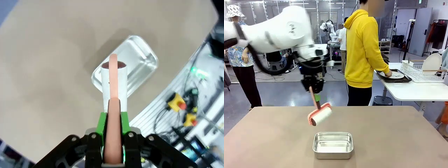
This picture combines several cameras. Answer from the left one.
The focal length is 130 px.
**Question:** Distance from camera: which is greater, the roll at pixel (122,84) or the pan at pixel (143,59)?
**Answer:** the pan

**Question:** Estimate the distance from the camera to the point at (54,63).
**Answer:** 35.6 centimeters

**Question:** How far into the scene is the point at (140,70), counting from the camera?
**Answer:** 41.1 centimeters

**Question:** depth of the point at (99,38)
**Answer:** 36.1 centimeters

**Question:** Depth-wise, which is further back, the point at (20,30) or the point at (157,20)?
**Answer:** the point at (157,20)

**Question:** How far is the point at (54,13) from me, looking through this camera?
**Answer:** 30.9 centimeters

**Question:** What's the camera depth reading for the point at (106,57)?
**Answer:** 38.3 centimeters

